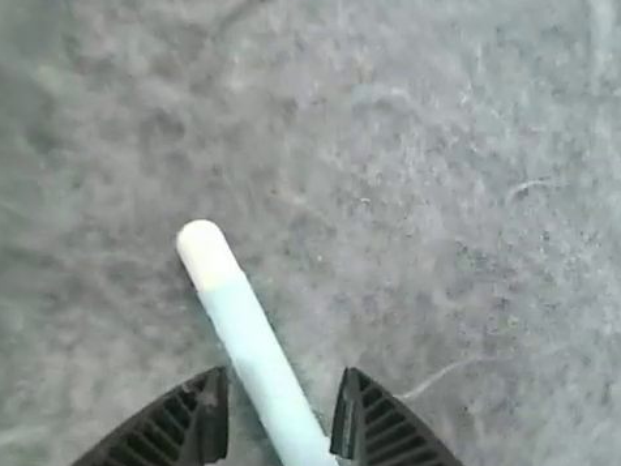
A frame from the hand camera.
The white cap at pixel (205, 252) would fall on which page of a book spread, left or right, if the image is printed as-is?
Left.
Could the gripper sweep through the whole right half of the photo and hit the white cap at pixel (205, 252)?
No.
